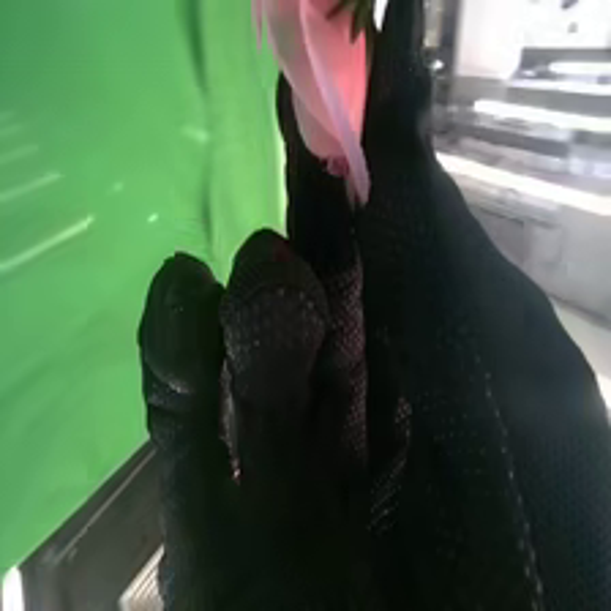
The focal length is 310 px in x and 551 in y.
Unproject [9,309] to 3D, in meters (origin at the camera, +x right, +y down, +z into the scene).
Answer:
(-0.841, 0.010, 0.861)

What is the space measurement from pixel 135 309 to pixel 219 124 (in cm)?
50.1

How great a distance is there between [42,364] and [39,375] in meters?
0.021

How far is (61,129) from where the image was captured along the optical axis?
34.17 inches

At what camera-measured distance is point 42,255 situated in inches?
35.26

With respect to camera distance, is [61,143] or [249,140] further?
[249,140]

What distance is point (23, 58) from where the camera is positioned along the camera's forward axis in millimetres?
792

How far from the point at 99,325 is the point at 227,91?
2.171 ft

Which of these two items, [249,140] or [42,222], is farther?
[249,140]

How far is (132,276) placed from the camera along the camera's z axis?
42.43 inches

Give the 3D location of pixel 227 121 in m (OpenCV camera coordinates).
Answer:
(-0.319, -0.405, 1.215)

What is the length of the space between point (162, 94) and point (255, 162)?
42.3 centimetres

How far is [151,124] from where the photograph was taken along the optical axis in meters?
1.019

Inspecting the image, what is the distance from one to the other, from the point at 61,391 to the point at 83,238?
301 mm

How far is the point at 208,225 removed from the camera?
48.67 inches

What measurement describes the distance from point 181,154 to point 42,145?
1.269 feet

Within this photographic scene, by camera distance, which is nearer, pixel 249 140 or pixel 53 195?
pixel 53 195

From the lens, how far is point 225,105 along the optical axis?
3.916 ft

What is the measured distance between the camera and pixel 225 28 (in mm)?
1139

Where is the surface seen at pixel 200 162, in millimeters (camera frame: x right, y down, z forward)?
(-410, -302, 1168)

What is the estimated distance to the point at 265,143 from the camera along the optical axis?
1.395 meters
